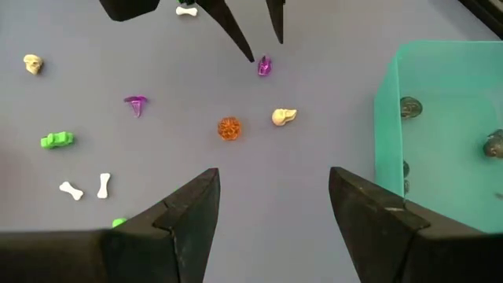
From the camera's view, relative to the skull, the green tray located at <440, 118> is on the right.
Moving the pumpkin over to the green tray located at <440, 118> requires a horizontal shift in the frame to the right.
